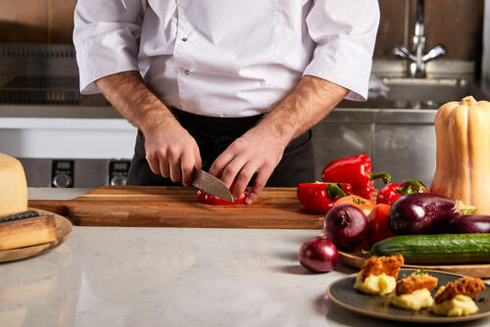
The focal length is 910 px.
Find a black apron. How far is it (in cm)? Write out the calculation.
Location: (219, 141)
Edge pixels: (134, 149), (313, 153)
Size in pixels = √((313 − 134)² + (153 − 149)²) = 179 px
Physical size ≈ 39.9 cm
Depth = focal length × physical size / size in pixels = 910 × 39.9 / 179 = 202.8 cm
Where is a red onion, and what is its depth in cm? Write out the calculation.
Location: (346, 226)
Edge pixels: (331, 209), (360, 244)
Size in pixels = √((360 − 331)² + (244 − 209)²) = 45 px
Physical size ≈ 6.9 cm
Depth = focal length × physical size / size in pixels = 910 × 6.9 / 45 = 139.5 cm
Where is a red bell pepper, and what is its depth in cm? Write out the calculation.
Location: (354, 174)
Edge pixels: (324, 167), (388, 182)
Size in pixels = √((388 − 324)² + (182 − 167)²) = 66 px
Physical size ≈ 13.5 cm
Depth = focal length × physical size / size in pixels = 910 × 13.5 / 66 = 186.1 cm
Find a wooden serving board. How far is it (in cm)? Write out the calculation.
Location: (181, 210)
Edge pixels: (28, 204), (322, 215)
Size in pixels = √((322 − 28)² + (215 − 204)²) = 294 px
Physical size ≈ 54.0 cm
Depth = focal length × physical size / size in pixels = 910 × 54.0 / 294 = 167.1 cm
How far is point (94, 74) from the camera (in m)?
1.994
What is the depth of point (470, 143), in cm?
157.9
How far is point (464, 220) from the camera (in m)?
1.361
